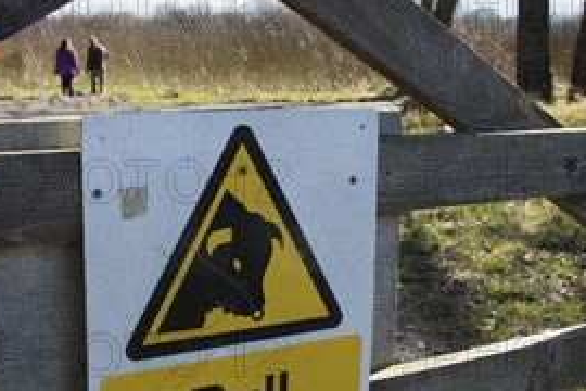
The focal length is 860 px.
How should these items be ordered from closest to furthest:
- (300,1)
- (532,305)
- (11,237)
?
(11,237), (300,1), (532,305)

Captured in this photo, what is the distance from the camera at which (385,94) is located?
14.0 metres

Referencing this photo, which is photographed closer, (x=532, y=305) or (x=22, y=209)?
(x=22, y=209)

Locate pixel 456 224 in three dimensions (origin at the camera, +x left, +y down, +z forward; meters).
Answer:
(-1.34, 0.25, 7.27)

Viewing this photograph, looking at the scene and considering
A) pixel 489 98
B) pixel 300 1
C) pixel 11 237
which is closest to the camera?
pixel 11 237

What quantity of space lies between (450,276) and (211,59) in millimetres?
11166

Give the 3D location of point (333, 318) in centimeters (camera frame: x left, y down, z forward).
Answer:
(-8, 25, 174)

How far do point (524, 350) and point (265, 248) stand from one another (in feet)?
2.61

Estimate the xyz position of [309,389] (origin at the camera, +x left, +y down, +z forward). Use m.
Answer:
(-0.03, 0.39, 1.72)

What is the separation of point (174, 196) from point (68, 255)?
0.21m

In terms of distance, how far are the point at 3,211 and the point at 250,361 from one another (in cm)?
56

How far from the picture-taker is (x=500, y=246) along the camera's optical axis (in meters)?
6.70

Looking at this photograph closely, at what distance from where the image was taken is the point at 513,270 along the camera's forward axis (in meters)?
6.22

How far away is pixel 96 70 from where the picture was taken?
63.1ft

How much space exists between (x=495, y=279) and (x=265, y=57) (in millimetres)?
10815

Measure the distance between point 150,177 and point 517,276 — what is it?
4999mm

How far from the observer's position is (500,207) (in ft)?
25.6

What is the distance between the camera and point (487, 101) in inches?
75.7

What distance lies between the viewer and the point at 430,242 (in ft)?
22.6

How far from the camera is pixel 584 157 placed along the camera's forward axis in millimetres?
2055

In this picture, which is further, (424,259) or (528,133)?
(424,259)

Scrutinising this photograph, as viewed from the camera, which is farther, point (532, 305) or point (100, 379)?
point (532, 305)

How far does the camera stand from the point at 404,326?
5341 mm
